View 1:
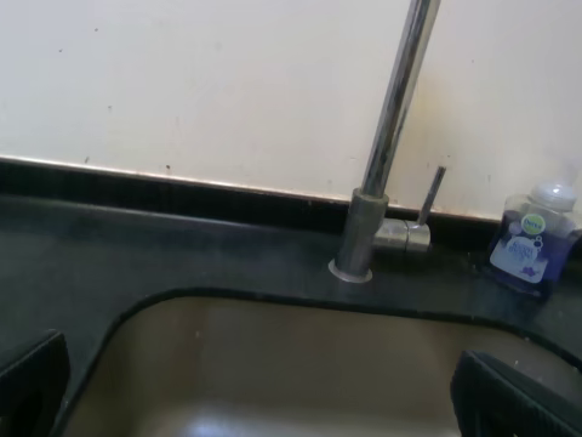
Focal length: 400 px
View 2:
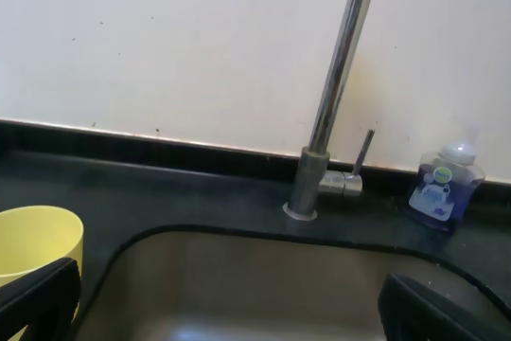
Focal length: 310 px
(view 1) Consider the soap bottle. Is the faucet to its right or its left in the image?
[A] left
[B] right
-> A
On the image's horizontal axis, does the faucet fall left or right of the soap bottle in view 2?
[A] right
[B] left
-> B
